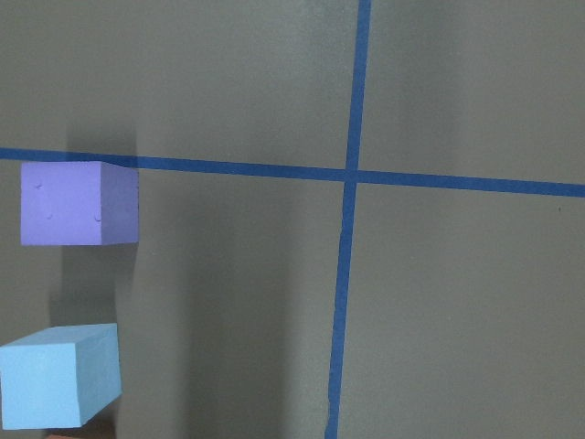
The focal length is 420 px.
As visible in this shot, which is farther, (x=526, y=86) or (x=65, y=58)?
(x=65, y=58)

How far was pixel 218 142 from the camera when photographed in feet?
1.170

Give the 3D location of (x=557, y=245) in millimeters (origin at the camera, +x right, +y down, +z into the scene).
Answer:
(213, 22, 338)

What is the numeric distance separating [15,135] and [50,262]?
116 mm

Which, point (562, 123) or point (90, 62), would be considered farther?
point (90, 62)

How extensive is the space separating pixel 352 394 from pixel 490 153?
0.747ft

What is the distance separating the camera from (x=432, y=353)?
13.55 inches

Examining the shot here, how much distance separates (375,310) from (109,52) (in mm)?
315

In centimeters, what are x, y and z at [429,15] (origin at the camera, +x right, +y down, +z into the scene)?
(11.2, -16.7, 34.6)

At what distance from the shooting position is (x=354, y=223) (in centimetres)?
34.9

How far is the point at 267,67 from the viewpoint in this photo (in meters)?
0.354

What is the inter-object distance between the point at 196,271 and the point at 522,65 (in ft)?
1.041

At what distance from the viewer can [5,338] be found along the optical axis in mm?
367

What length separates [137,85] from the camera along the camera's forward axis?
1.186 feet

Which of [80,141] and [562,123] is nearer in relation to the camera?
[562,123]

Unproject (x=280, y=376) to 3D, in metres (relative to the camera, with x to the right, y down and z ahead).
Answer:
(-0.010, 0.132, 0.352)

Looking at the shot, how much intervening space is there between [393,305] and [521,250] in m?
0.112

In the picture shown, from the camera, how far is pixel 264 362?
0.353 meters

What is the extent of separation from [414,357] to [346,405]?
0.069 m

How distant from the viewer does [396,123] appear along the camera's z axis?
0.347 meters

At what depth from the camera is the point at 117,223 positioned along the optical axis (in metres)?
0.325
